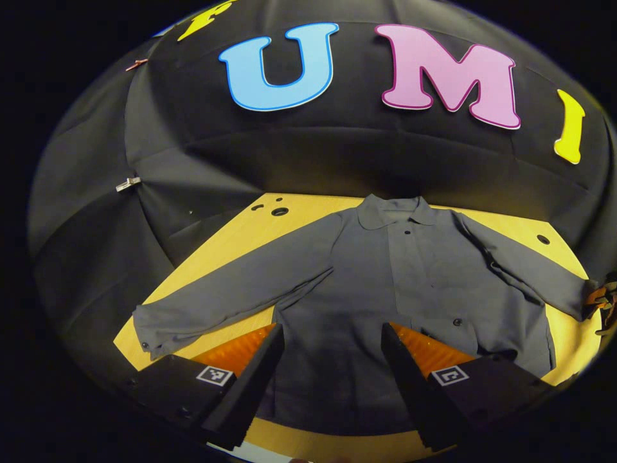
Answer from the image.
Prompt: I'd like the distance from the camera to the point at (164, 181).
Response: The estimated depth of the point at (164, 181) from the camera is 637 millimetres.

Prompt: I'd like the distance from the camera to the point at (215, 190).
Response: The estimated depth of the point at (215, 190) from the camera is 731 millimetres.

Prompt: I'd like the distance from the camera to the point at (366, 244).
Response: The estimated depth of the point at (366, 244) from the camera is 430 millimetres.

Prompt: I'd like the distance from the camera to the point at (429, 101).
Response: The estimated depth of the point at (429, 101) from the camera is 307 millimetres.

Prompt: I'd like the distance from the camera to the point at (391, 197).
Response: The estimated depth of the point at (391, 197) from the camera is 572 millimetres.

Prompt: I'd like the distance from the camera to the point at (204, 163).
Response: The estimated depth of the point at (204, 163) from the camera is 670 millimetres.

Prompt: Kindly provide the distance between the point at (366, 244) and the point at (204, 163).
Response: The distance of the point at (366, 244) from the point at (204, 163) is about 660 millimetres.

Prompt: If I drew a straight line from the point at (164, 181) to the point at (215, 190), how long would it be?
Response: The actual distance between the point at (164, 181) and the point at (215, 190) is close to 226 millimetres.

